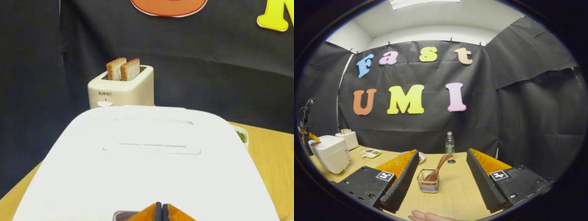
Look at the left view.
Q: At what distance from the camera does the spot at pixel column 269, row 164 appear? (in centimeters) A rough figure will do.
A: 42 centimeters or so.
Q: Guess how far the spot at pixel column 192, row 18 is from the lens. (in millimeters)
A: Maybe 605 millimeters.
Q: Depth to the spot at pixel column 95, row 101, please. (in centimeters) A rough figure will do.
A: 46 centimeters or so.
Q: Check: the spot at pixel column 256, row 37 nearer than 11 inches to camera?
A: no
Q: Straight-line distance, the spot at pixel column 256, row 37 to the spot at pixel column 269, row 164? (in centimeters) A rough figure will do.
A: About 45 centimeters, straight-line.
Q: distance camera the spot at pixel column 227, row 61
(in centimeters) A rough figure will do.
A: Depth: 63 centimeters.
